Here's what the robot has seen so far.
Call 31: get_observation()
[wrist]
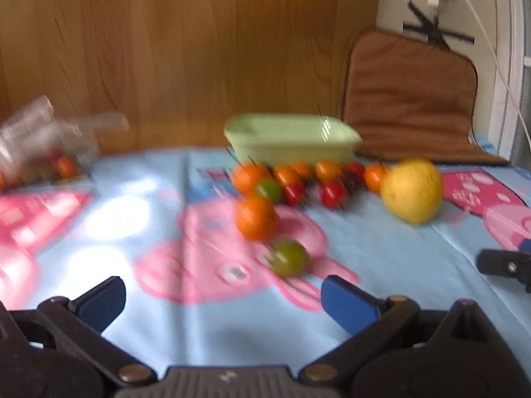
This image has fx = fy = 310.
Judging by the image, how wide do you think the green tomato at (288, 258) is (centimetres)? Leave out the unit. 2.9
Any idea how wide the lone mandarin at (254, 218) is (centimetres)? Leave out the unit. 3.5
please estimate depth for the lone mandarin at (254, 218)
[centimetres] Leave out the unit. 24.8
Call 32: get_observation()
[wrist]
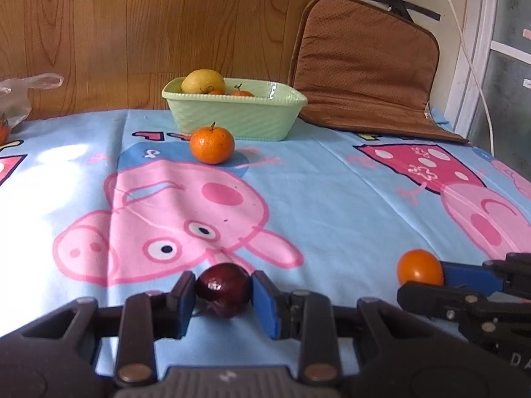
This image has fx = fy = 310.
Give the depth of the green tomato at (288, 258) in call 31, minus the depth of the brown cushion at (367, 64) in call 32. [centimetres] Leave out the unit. -31.7
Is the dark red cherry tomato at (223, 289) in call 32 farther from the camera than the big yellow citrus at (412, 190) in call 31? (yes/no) no
